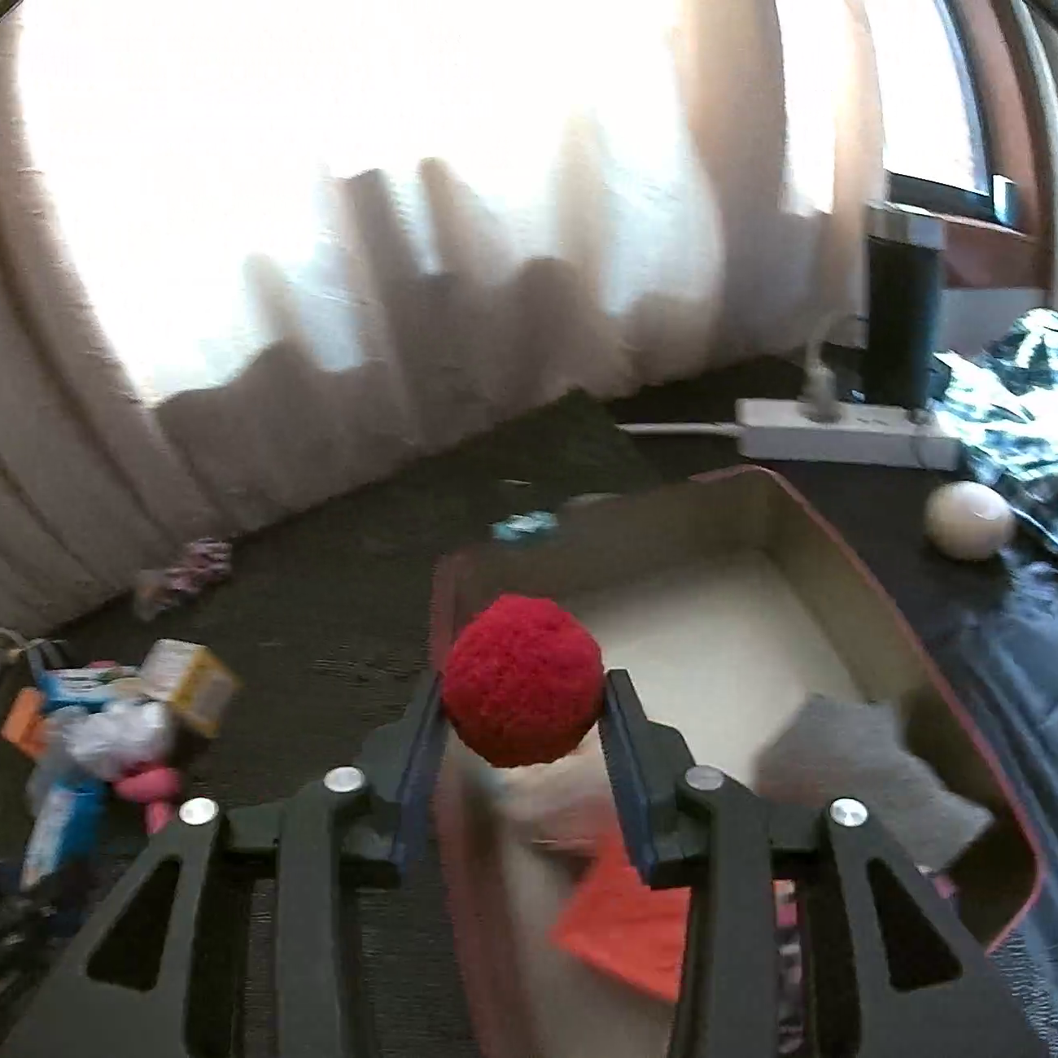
Query: Would you mind estimating how wide the red pompom ball at [524, 670] is? Use millimeters. A rough figure will do. Return JSON.
Result: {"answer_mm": 35}
Query: Tell me the distance from the viewpoint to the red pompom ball at [524, 670]. Use millimeters. A rough figure will do. Return JSON.
Result: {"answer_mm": 99}
